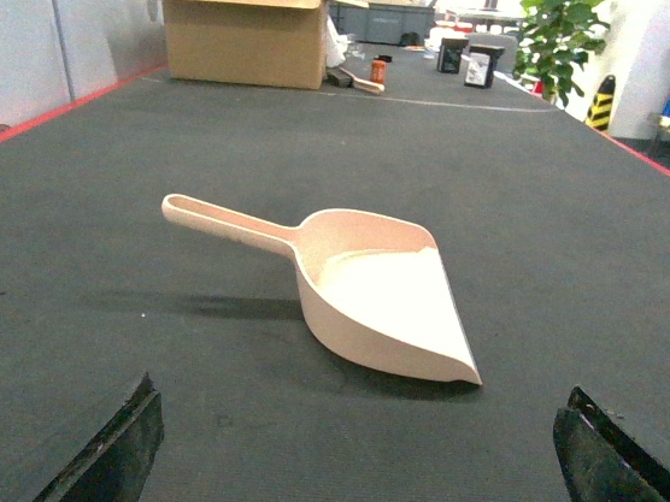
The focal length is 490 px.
depth at the spot at pixel 617,213 (centimeters): 74
the spot at pixel 587,163 depth (from camera) (centimeters): 97
estimated depth of the spot at pixel 458,90 (centimeters): 171
sensor-to-spot at pixel 466,397 distance (centimeters): 37
